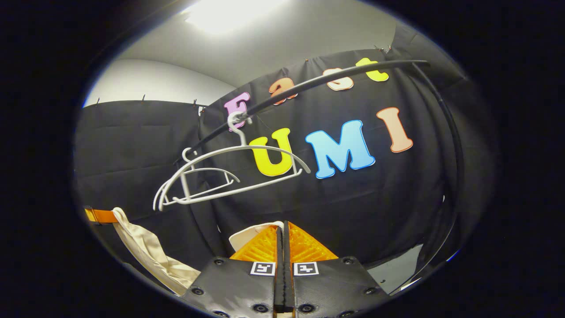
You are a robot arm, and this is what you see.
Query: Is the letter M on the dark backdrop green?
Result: No, the M is blue.
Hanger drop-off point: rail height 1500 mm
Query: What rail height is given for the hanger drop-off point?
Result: 1500 mm
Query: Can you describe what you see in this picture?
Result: Through a fisheye view, light-coloured clothes hangers hang from a dark rail in front of a black curtain with colourful letters, with a pale cloth at the left and your gripper's orange fingers at the bottom.
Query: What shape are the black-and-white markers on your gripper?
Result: Roughly square.
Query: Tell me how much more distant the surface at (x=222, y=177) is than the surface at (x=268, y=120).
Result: The surface at (x=222, y=177) is farther from the camera than the surface at (x=268, y=120) by 142 millimeters.
